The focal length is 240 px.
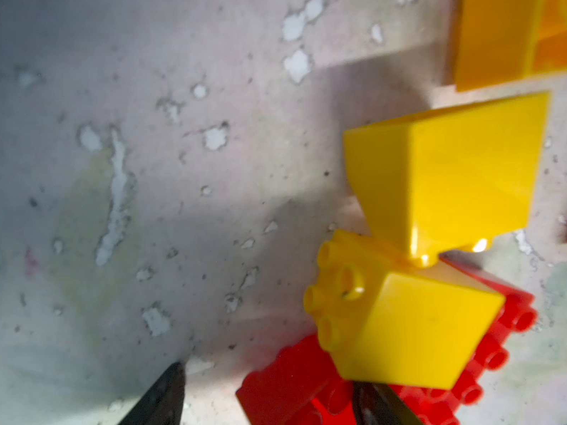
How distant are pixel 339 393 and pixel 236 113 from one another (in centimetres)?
9.1

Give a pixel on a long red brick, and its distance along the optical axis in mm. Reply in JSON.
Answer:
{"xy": [289, 387], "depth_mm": 81}

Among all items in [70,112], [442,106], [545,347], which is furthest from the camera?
[545,347]

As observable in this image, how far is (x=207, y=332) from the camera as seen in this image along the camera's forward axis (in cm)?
8.4

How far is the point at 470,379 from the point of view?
0.09 m

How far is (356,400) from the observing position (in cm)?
8.4

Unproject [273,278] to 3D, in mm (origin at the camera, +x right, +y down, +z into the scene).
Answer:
(-4, 23, 85)

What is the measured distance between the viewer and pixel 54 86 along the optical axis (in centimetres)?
5.9

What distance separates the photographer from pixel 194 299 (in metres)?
0.08

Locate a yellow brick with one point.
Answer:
(407, 332)

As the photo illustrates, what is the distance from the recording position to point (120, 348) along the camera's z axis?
0.08 metres

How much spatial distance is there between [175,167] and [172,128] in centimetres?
1.0

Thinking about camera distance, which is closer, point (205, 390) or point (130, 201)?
point (130, 201)

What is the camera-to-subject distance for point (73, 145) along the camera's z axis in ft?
0.21

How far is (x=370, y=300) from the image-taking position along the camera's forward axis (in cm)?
6.1

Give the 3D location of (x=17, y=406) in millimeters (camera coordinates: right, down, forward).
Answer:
(-97, 66, 76)

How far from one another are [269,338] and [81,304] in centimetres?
6.6

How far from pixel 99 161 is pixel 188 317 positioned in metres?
0.05

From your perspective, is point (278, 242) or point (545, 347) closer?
point (278, 242)
